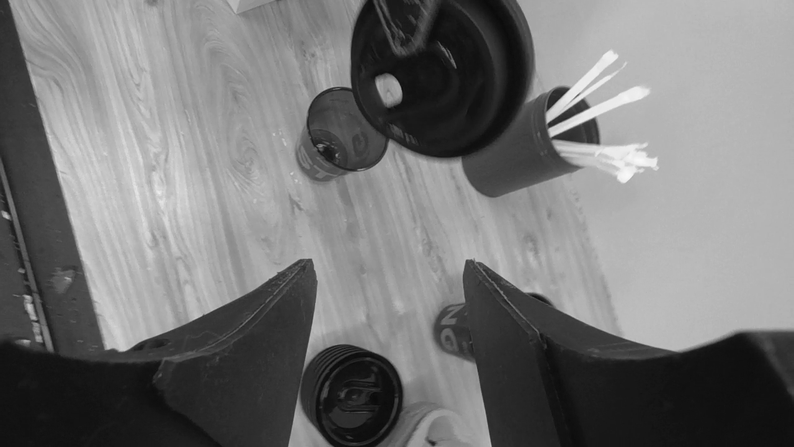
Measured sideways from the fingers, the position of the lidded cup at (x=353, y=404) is 3.7 centimetres to the left.
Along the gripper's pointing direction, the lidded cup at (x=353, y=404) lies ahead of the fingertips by 2.7 centimetres.
